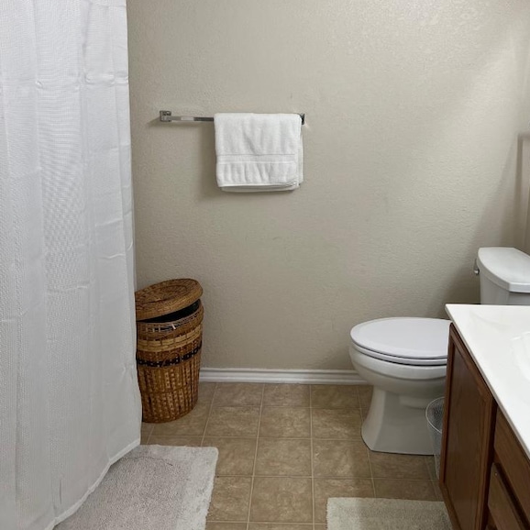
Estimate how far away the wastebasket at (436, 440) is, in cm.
217.0
